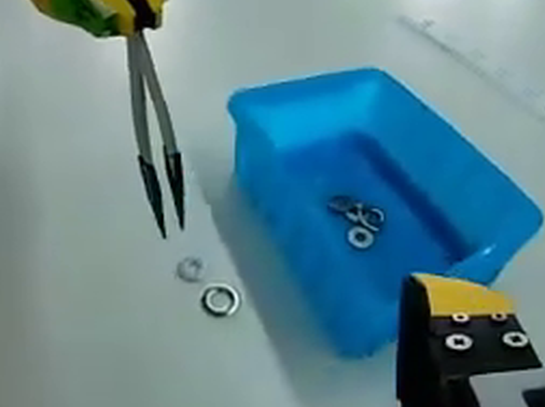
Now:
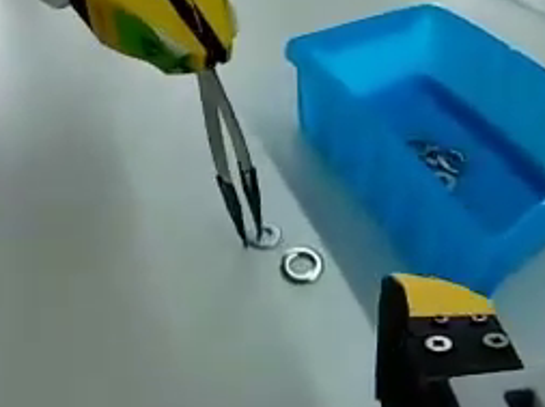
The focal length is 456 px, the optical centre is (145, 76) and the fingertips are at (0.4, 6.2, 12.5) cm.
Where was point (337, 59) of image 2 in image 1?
[274, 113]
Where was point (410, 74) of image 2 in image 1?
[344, 130]
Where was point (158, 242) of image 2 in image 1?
[92, 264]
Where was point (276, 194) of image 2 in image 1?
[205, 229]
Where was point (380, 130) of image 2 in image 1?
[305, 183]
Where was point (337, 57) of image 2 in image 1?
[274, 111]
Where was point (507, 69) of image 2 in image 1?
[435, 138]
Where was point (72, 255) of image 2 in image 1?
[15, 266]
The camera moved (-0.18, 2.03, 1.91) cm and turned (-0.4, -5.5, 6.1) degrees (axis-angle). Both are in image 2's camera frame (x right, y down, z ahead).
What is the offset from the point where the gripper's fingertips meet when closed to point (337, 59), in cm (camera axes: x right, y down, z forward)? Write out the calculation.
Same point in image 1: (274, 113)
Lens distortion: too large to triangulate
Depth ≈ 25.1 cm
Right of the camera ≈ 11.3 cm
Down from the camera ≈ -1.0 cm
Offset = (right, down, depth) − fingertips = (11.3, -1.0, 25.1) − (0.4, 6.2, 12.5) = (10.9, -7.2, 12.6) cm
Between the fingers? no
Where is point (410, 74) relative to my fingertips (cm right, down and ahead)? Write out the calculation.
Same point in image 1: (344, 130)
Lens distortion: too large to triangulate
Depth ≈ 26.6 cm
Right of the camera ≈ 17.6 cm
Down from the camera ≈ -0.1 cm
Offset = (right, down, depth) − fingertips = (17.6, -0.1, 26.6) − (0.4, 6.2, 12.5) = (17.2, -6.3, 14.1) cm
Between the fingers? no
